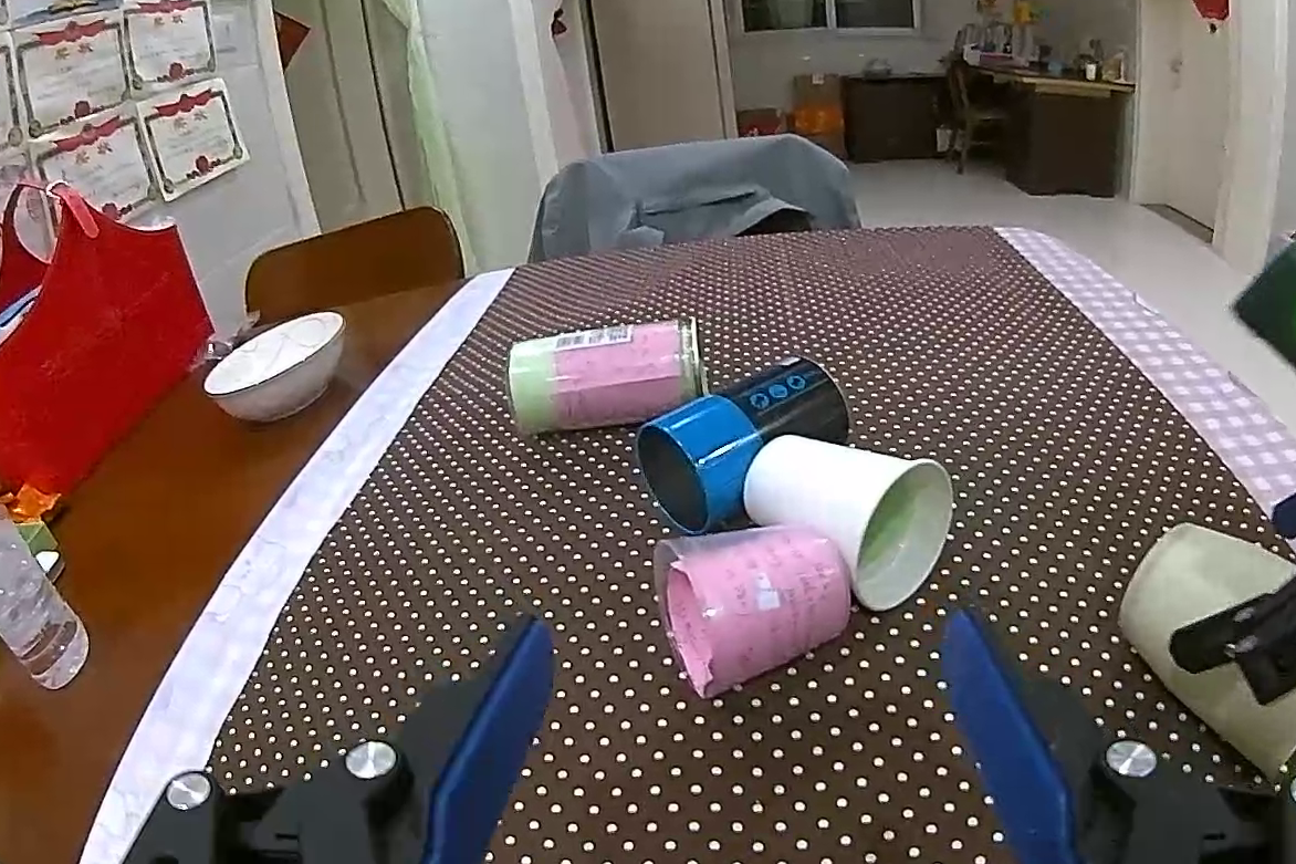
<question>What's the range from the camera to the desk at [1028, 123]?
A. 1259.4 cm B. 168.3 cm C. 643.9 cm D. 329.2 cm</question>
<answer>D. 329.2 cm</answer>
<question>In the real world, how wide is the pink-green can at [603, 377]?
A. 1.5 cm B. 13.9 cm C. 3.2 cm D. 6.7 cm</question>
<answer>D. 6.7 cm</answer>
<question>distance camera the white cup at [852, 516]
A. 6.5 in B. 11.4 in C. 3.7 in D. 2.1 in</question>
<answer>B. 11.4 in</answer>
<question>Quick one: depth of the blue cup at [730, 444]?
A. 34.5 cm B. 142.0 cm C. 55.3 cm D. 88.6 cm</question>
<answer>A. 34.5 cm</answer>
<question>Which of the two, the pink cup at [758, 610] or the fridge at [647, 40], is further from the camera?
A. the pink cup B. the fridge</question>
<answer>B. the fridge</answer>
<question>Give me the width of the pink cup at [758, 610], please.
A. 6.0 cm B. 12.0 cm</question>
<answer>A. 6.0 cm</answer>
